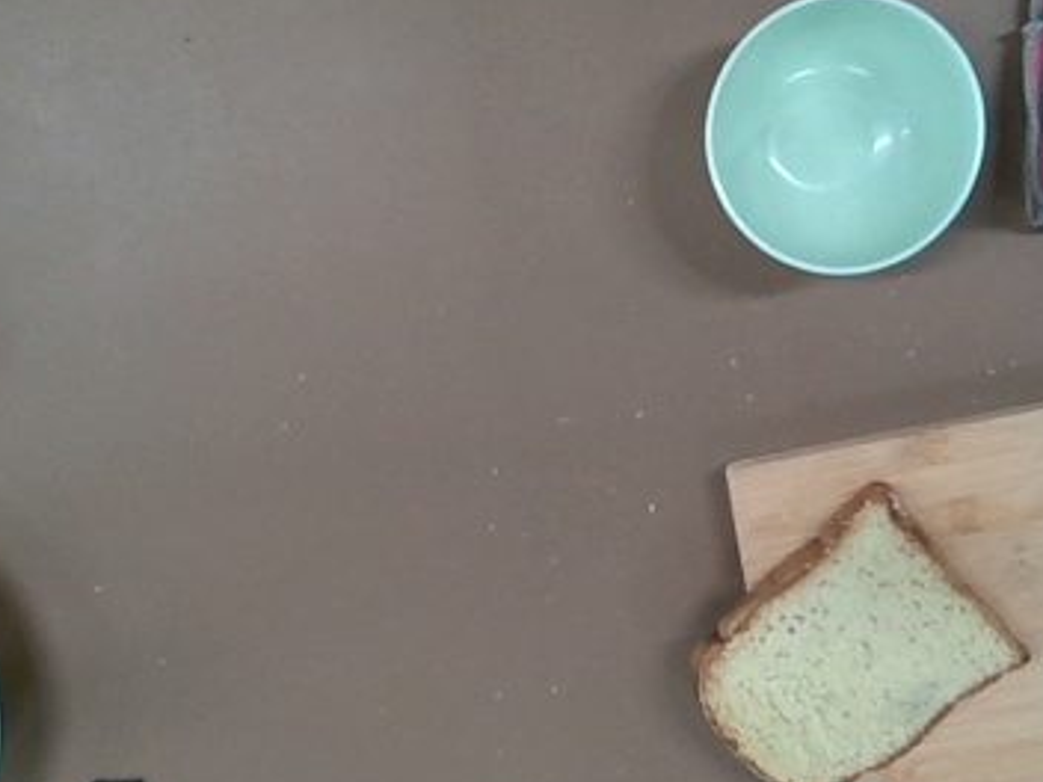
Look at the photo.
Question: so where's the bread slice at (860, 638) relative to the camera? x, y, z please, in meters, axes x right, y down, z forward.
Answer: (0.138, 0.116, 0.554)

